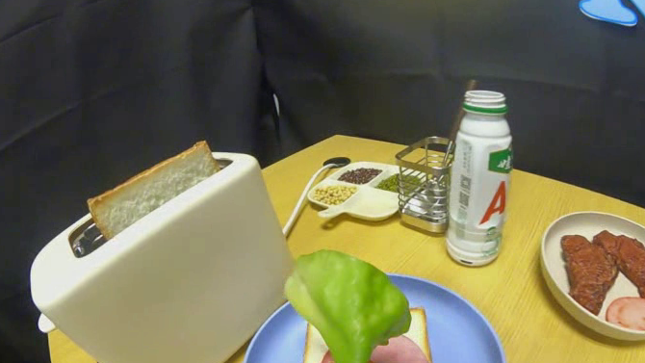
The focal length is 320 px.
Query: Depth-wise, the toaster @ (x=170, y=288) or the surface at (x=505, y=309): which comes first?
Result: the toaster @ (x=170, y=288)
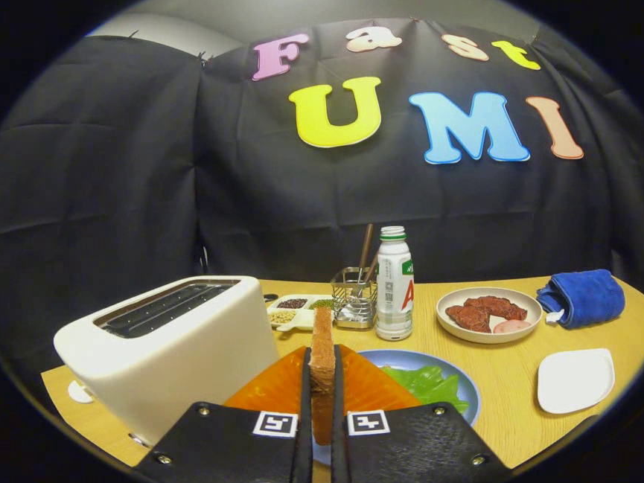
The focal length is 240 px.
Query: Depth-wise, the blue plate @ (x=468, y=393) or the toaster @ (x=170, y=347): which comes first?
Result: the toaster
